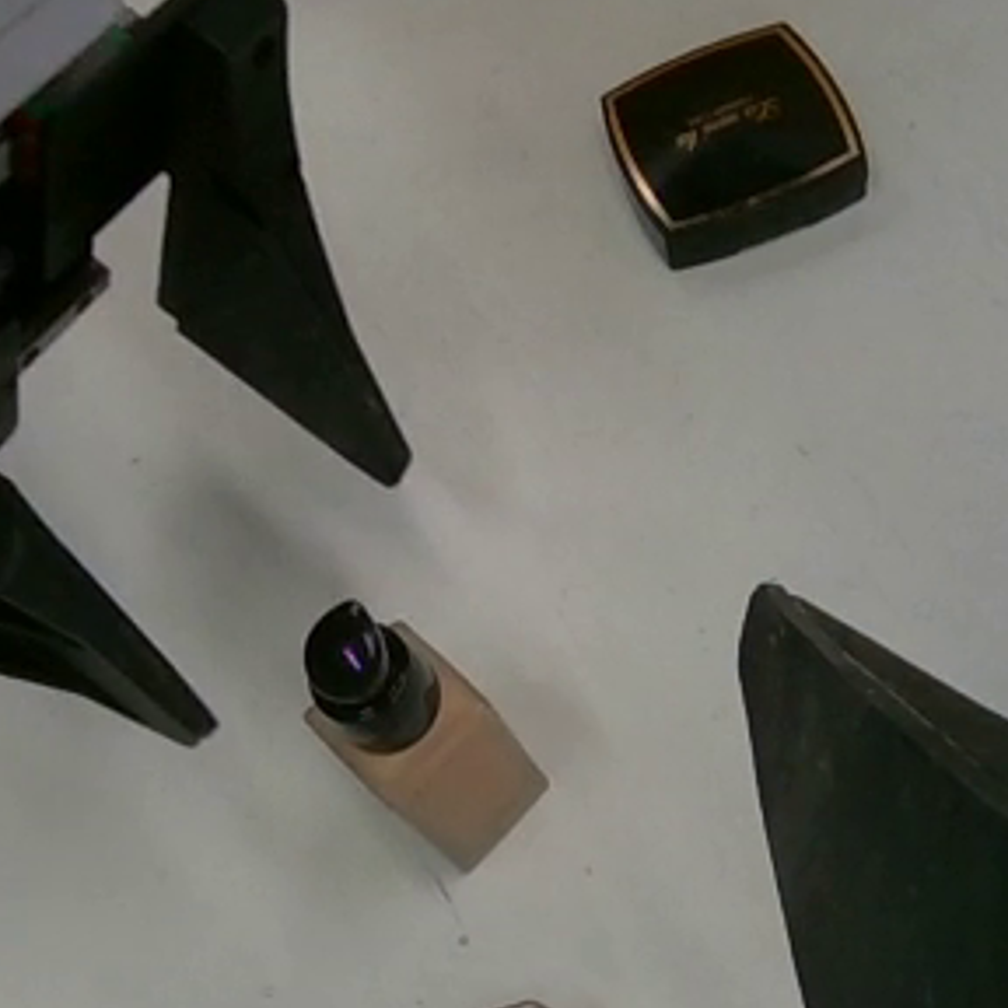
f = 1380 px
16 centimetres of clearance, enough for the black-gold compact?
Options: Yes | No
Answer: Yes
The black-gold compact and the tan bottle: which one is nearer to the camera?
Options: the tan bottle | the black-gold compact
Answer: the tan bottle
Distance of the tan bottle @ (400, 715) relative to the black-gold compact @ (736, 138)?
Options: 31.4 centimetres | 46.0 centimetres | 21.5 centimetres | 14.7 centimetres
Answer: 21.5 centimetres
